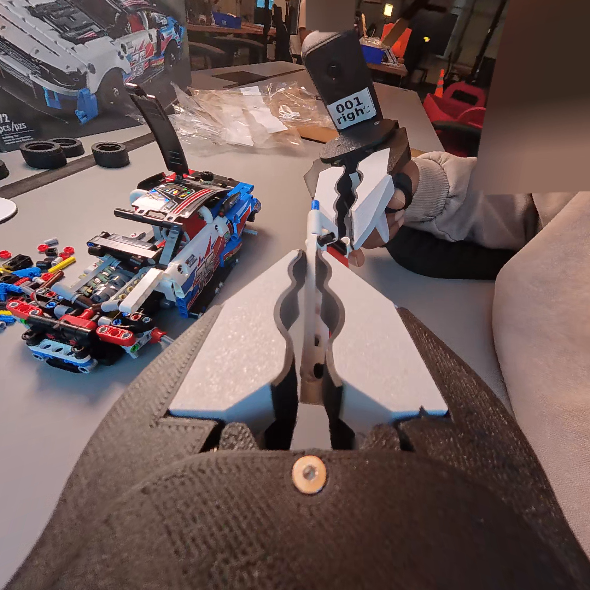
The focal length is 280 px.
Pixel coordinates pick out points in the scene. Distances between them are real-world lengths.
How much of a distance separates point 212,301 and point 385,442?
0.744ft

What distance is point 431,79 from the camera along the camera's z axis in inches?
162.48

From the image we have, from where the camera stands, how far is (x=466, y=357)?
9.91 inches

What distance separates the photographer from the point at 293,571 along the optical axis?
42mm

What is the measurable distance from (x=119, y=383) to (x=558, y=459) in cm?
29.2

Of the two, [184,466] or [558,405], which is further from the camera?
[558,405]

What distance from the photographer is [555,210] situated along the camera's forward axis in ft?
0.886

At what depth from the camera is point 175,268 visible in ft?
0.723

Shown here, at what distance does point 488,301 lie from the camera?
1.018 feet

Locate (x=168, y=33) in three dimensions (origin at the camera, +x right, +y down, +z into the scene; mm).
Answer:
(-236, -494, 523)

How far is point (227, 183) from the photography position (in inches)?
12.93

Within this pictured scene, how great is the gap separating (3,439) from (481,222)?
0.441m

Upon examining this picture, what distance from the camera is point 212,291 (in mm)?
263

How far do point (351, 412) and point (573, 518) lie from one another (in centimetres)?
20.4

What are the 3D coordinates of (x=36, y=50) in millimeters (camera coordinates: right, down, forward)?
(-345, -330, 386)

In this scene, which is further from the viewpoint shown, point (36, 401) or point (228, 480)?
point (36, 401)

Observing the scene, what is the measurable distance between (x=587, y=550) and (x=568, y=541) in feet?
0.631

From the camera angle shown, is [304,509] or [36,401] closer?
[304,509]

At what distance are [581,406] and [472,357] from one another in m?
0.077

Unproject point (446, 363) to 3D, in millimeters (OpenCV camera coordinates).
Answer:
(41, 18, 75)

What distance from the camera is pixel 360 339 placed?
8.3cm
